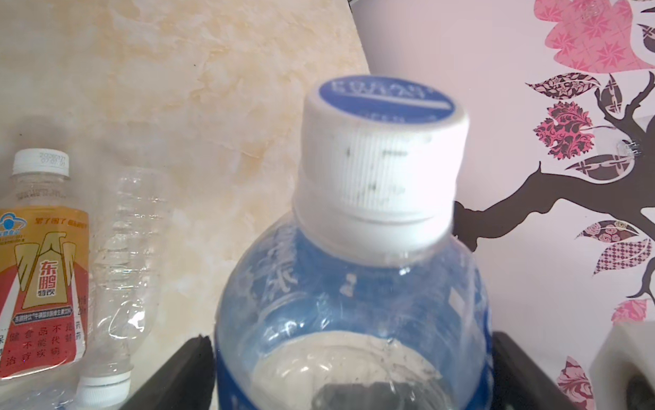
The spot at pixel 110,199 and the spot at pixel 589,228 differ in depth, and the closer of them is the spot at pixel 110,199.
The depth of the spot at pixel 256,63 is 0.46 metres.
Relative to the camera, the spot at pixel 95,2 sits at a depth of 0.33 metres.
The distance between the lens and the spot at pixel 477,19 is 0.58 metres.
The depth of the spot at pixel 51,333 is 0.23 metres.
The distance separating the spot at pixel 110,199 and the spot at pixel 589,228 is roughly 0.65 metres.
